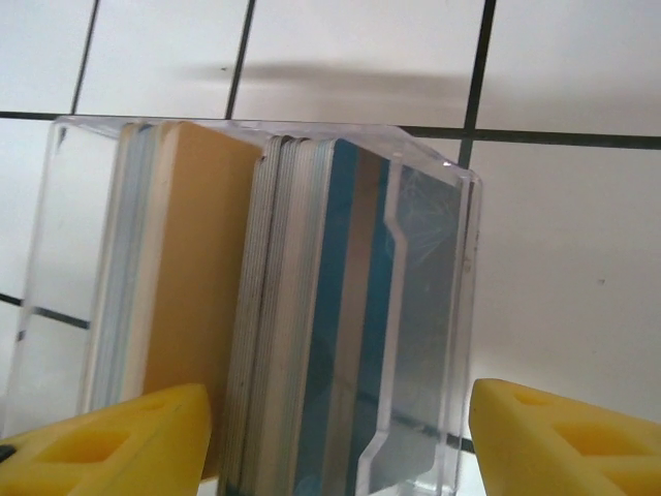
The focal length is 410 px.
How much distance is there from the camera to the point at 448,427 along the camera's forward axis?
5.11 inches

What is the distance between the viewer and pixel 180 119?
186mm

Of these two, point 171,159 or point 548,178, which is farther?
point 548,178

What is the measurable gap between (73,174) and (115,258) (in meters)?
0.141

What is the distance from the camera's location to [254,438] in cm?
9.1

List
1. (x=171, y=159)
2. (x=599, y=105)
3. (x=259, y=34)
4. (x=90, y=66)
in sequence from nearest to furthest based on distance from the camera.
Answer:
(x=171, y=159) → (x=599, y=105) → (x=259, y=34) → (x=90, y=66)

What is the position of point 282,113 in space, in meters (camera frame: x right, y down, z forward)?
(-0.019, -0.057, 0.166)

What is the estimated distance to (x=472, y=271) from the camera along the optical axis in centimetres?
13.3

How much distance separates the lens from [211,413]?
95 millimetres

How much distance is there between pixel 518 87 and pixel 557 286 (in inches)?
2.60

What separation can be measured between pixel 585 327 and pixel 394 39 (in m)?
0.118

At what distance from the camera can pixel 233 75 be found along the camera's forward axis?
0.580 feet

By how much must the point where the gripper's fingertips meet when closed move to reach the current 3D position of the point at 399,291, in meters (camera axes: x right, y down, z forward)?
(0.016, -0.024, 0.013)

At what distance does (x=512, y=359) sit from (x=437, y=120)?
83 millimetres

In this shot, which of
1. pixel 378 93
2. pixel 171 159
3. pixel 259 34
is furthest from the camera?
pixel 259 34

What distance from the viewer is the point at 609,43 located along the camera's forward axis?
0.126 m

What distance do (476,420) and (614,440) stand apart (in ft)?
0.090

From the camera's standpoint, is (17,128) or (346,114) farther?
(17,128)

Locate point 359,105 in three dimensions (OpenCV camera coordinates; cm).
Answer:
(1.1, -5.5, 15.4)

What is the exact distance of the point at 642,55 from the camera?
4.80 inches

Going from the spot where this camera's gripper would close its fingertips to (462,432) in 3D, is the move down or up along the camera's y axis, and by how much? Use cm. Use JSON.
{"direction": "down", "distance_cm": 2.3}

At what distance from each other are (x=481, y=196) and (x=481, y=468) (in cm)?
8.2

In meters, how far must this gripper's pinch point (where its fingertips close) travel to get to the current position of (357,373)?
0.008

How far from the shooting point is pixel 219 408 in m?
0.098

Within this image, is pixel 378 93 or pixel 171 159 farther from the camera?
pixel 378 93

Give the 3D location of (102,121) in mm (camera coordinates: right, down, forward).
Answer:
(-114, -66, 203)

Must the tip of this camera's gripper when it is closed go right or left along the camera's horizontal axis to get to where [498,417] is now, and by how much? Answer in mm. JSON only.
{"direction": "right", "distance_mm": 30}
